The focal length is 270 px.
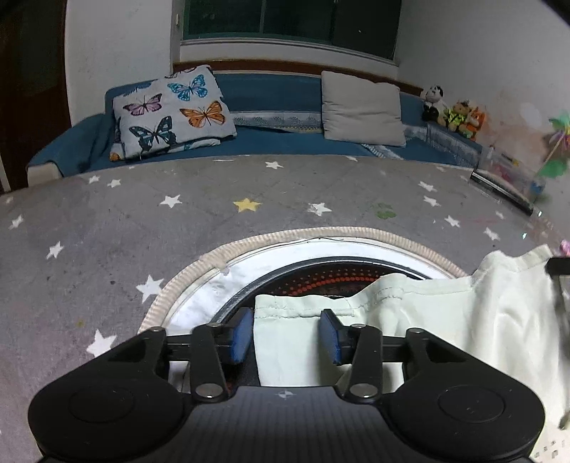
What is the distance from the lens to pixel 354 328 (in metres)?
0.10

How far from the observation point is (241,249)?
0.22 metres

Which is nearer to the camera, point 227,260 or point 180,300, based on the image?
point 180,300

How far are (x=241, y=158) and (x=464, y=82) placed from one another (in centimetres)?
210.6

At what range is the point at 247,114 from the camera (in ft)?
4.78

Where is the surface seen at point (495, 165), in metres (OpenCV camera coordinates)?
(1.230, -0.501, 1.139)

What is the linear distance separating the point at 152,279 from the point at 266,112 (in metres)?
1.58

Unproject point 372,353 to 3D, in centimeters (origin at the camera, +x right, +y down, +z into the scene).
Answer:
(2.8, 3.4, 8.0)

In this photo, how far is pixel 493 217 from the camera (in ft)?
1.07

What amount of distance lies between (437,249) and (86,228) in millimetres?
366

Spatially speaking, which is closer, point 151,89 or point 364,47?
point 151,89

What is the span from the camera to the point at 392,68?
206.3 centimetres

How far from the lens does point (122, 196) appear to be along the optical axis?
0.867 ft

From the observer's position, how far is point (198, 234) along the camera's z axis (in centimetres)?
22.7

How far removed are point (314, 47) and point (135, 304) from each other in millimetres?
2488

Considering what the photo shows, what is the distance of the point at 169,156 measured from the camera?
1.13 metres

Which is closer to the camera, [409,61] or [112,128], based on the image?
[112,128]

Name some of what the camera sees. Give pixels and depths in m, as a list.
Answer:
- star-patterned table (213, 199): 0.271 m
